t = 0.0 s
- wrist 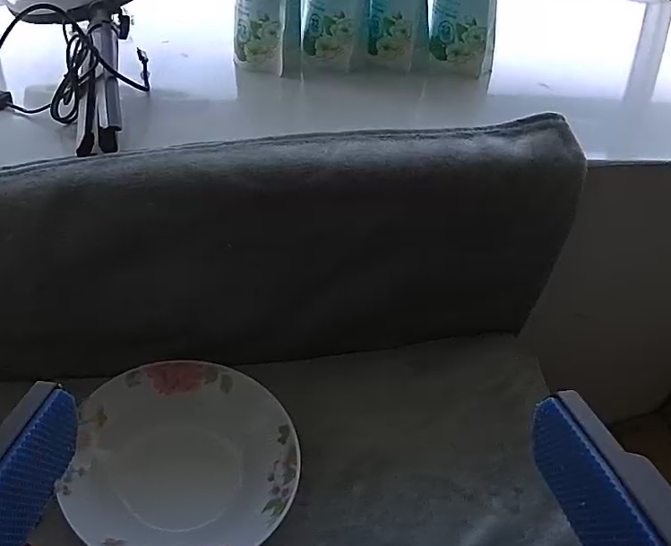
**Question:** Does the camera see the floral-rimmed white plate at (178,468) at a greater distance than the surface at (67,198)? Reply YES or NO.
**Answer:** YES.

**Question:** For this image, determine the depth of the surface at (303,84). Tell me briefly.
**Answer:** Approximately 47.4 centimetres.

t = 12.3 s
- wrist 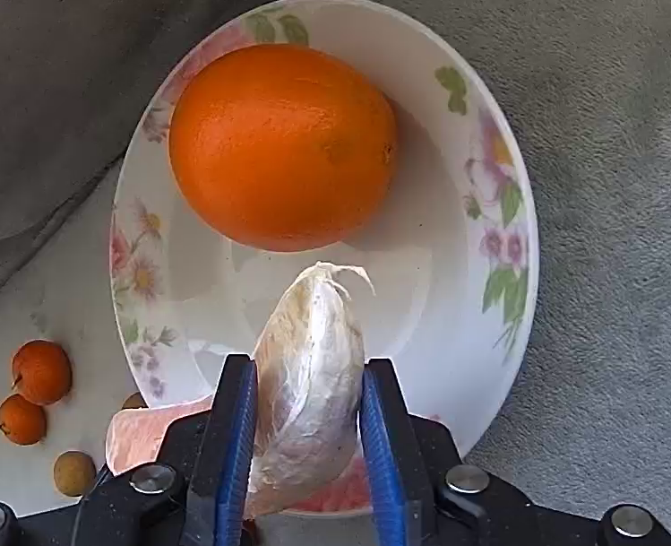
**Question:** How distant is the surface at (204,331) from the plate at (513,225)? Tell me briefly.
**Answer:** Around 14.1 centimetres, point to point.

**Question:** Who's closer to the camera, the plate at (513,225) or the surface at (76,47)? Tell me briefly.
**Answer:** The closer one is the plate at (513,225).

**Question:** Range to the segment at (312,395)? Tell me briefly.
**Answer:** 11.6 centimetres, roughly.

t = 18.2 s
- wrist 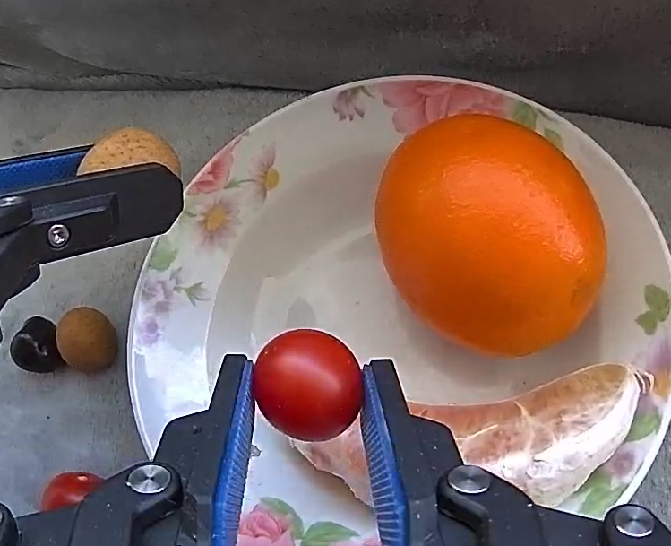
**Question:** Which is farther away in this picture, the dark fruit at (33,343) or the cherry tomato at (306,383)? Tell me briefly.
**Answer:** The dark fruit is further.

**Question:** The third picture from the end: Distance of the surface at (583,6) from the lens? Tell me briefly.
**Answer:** Somewhere near 80.2 centimetres.

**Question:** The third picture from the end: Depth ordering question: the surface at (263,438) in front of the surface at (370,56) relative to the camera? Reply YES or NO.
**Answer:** YES.

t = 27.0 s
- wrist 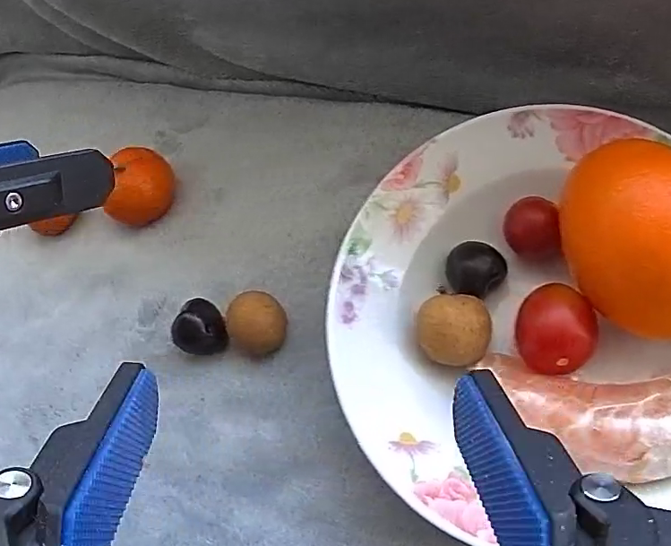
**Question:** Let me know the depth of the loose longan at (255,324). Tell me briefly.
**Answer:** Estimated at 22.3 centimetres.

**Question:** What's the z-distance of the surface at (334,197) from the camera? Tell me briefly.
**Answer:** About 26.3 centimetres.

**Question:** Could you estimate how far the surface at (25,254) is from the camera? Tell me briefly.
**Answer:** Depth: 29.5 centimetres.

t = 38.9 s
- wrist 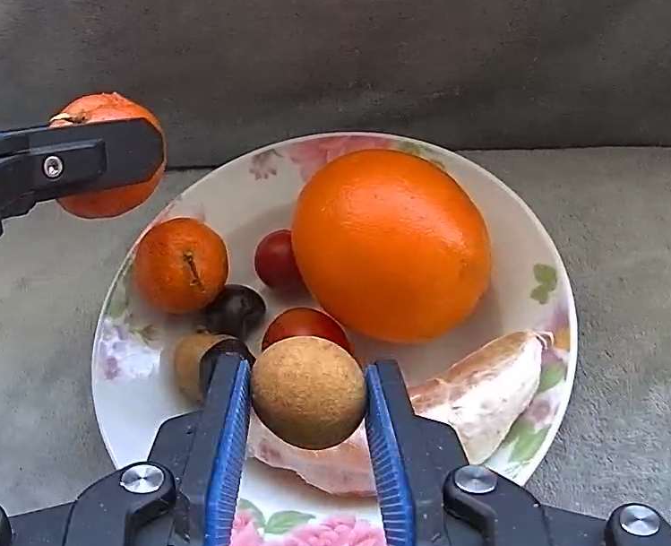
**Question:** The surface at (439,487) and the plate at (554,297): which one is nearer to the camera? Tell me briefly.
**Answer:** The surface at (439,487) is nearer the lens.

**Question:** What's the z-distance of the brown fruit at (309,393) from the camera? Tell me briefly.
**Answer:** Approximately 11.2 centimetres.

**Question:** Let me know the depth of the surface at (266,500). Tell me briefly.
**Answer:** Looks like 18.0 centimetres.

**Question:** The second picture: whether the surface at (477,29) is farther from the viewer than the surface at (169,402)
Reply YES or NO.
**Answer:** NO.

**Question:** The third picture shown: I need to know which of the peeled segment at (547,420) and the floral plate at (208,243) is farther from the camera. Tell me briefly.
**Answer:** The floral plate lies farther out.

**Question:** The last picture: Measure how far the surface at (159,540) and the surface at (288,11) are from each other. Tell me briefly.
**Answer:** roughly 19.9 centimetres

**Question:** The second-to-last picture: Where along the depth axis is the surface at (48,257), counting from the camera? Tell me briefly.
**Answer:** Roughly 28.9 centimetres from the viewpoint.

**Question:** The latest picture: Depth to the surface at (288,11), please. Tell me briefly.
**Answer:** It's 20.6 centimetres away.

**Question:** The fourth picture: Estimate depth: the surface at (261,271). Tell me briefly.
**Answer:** Looks like 25.4 centimetres.

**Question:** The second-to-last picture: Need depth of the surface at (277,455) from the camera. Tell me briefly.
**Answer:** Its depth is about 21.3 centimetres.

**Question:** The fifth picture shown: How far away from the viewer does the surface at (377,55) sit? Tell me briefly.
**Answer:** Somewhere near 22.4 centimetres.

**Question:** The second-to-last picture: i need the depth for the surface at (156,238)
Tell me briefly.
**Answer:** I'd estimate 27.7 centimetres.

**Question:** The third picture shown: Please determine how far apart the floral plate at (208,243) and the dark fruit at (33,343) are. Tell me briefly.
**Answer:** Looks like 9.0 centimetres.

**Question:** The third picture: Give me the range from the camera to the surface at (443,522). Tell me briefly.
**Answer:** It's 7.4 centimetres away.

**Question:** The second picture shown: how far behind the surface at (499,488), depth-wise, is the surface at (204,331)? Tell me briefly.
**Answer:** 14.9 centimetres more distance.

